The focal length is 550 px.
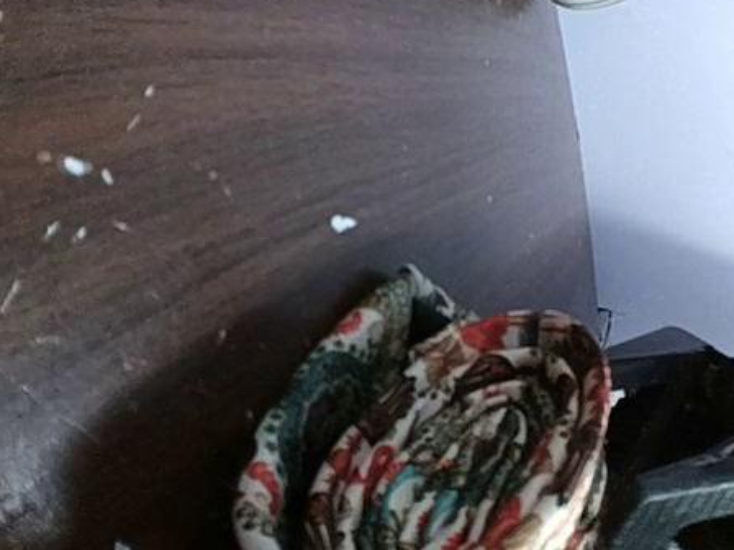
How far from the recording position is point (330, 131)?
0.370 feet

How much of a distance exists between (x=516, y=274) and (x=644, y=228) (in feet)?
1.032

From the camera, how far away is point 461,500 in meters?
0.078

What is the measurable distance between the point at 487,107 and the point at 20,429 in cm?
19.5

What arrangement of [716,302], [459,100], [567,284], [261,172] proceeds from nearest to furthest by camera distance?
[261,172] < [459,100] < [567,284] < [716,302]

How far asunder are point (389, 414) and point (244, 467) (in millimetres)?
28

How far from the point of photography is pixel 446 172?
0.547 feet

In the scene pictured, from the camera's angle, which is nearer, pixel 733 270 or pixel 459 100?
pixel 459 100

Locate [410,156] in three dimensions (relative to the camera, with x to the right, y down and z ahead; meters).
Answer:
(0.011, -0.032, 0.145)

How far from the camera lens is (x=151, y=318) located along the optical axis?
2.83 inches

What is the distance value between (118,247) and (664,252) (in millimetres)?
508

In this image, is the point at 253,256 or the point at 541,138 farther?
the point at 541,138

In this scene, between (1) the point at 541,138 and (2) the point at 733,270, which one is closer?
(1) the point at 541,138

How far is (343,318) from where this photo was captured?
0.113m

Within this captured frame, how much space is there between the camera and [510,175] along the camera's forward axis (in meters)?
0.230

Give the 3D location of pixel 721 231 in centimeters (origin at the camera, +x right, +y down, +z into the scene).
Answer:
(32.7, -4.4, 43.5)

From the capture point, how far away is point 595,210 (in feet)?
1.593

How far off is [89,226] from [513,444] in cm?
7.0

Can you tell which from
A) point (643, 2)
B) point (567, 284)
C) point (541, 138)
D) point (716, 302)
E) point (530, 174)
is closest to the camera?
point (530, 174)

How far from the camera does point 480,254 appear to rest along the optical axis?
0.188 metres

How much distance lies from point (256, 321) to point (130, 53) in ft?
0.154

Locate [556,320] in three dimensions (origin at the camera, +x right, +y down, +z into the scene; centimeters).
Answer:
(3.5, 0.8, 9.8)

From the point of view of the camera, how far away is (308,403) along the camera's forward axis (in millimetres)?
92
